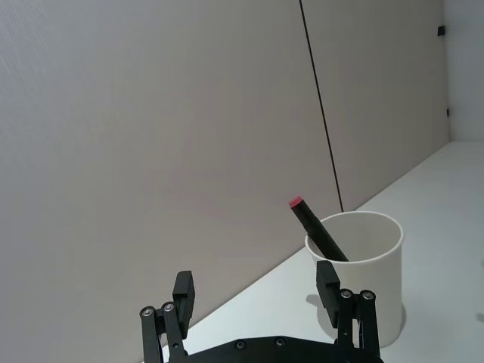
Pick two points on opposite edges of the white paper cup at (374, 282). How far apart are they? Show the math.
True size ≈ 12.7 cm
Edge pixels: (359, 211), (388, 344)
Apparent size = √((388 − 359)² + (344 − 211)²) = 136 px
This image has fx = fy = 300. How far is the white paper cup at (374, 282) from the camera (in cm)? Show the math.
Distance = focal length × true size / apparent size = 300 × 12.7 / 136 = 28.0 cm
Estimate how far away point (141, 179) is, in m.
0.33
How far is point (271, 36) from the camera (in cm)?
40.5
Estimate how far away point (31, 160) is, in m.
0.27
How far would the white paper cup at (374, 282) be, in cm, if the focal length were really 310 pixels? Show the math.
Distance = focal length × true size / apparent size = 310 × 12.7 / 136 = 28.9 cm
